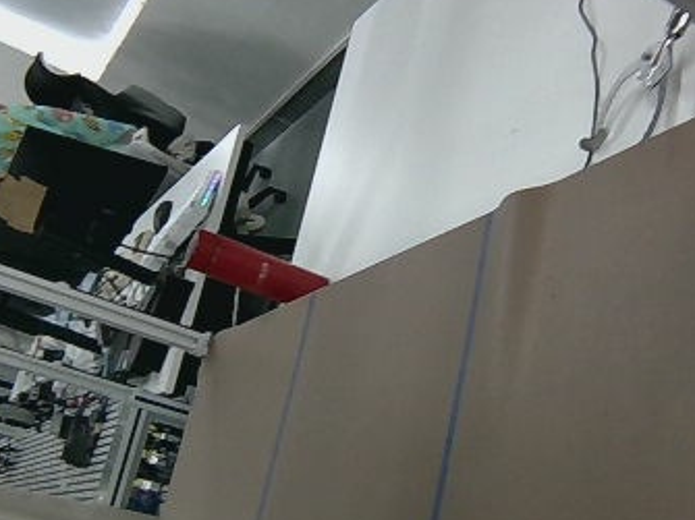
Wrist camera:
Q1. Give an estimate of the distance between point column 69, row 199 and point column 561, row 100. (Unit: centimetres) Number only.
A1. 156.4

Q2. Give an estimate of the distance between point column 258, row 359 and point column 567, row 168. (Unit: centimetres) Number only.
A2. 56.0

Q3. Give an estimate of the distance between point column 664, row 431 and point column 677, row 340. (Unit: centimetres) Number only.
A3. 6.5

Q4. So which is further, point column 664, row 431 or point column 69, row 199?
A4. point column 69, row 199

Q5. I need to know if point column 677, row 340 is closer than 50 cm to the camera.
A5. No.

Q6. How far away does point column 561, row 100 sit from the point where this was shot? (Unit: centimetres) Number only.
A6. 111.5

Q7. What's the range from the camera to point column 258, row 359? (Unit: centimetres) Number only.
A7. 139.2

